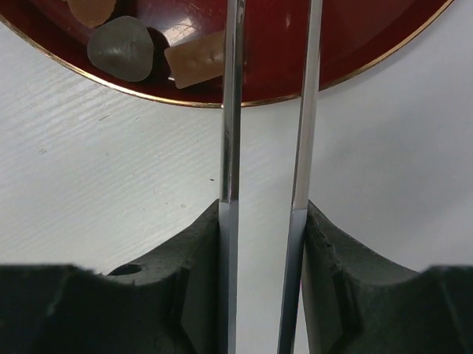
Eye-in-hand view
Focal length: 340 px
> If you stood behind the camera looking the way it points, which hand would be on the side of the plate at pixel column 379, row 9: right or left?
right
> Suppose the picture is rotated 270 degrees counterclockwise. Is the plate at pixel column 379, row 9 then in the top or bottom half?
bottom
